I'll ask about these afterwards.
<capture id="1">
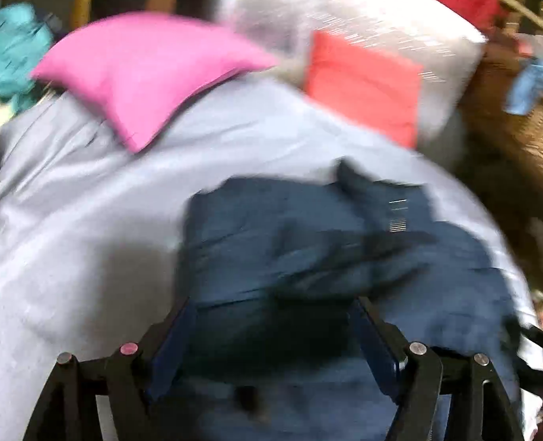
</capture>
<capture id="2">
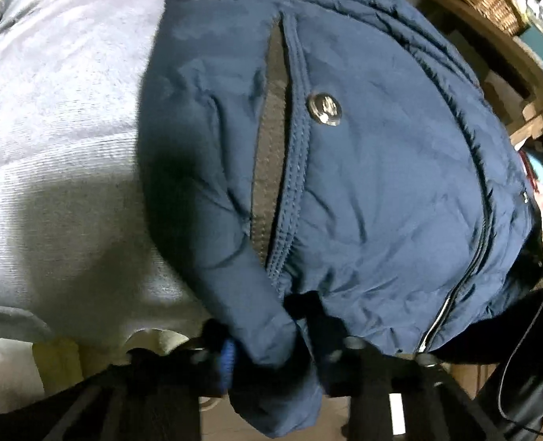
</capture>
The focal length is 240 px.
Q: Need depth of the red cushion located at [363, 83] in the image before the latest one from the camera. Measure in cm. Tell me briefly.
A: Maybe 59.0 cm.
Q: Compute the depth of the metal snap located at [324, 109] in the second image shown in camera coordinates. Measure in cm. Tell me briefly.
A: Close to 10.8 cm.
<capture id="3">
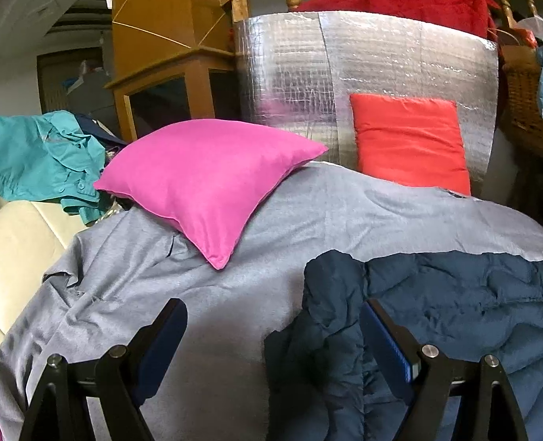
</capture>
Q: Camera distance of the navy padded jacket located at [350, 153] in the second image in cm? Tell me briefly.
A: About 11.3 cm from the camera.
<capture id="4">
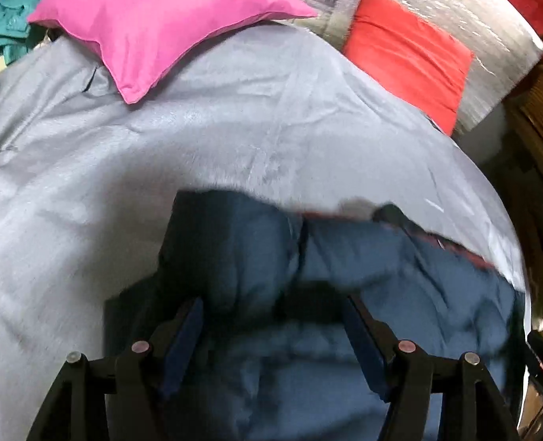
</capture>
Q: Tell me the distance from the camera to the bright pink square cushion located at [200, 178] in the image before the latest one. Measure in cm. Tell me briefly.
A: I'd estimate 38.1 cm.
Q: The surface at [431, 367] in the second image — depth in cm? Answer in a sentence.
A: The surface at [431, 367] in the second image sits about 6.2 cm away.
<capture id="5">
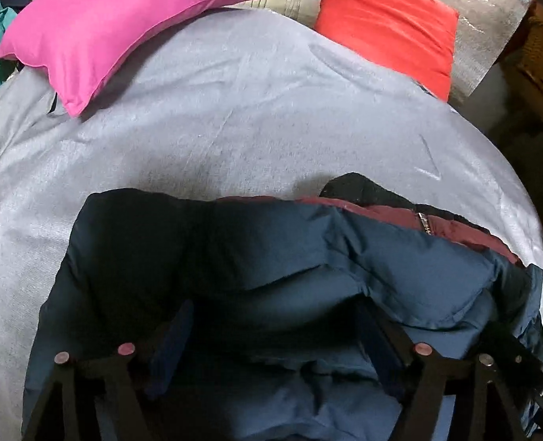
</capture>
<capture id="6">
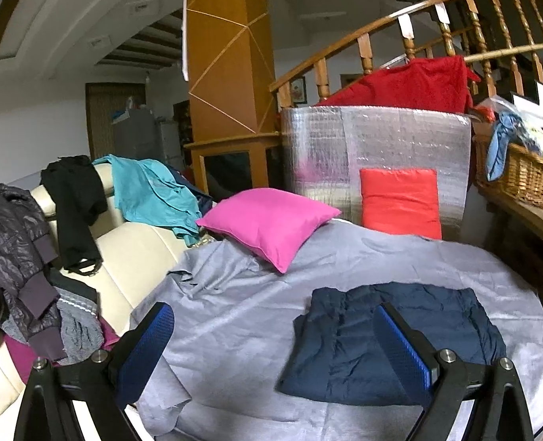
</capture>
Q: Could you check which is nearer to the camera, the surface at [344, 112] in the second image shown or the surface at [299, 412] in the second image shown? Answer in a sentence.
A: The surface at [299, 412] in the second image shown is closer to the camera.
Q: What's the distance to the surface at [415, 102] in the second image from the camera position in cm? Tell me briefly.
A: Somewhere near 13.2 cm.
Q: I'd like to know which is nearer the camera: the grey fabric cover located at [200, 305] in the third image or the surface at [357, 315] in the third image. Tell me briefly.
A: The surface at [357, 315] in the third image is nearer.
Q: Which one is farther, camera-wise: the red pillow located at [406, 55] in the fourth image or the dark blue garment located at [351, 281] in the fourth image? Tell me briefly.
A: That would be the red pillow.
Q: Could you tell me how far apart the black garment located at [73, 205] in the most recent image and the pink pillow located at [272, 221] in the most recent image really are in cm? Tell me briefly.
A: Estimated: 63.5 cm.
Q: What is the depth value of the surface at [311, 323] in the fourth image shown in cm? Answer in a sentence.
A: The surface at [311, 323] in the fourth image shown sits about 11.0 cm away.
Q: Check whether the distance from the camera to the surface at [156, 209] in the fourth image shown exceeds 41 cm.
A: no
